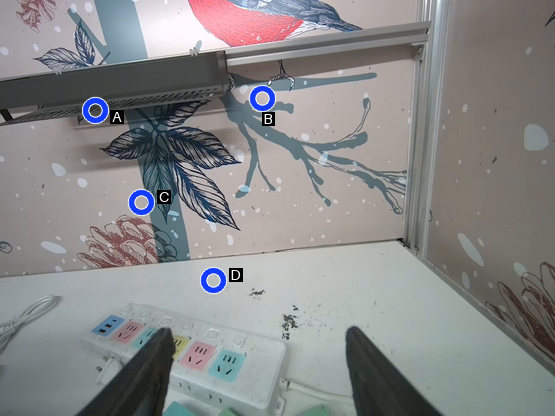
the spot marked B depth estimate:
21 inches
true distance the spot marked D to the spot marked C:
11 inches
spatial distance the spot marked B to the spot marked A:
13 inches
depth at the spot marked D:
19 inches
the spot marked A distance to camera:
15 inches
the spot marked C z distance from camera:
22 inches
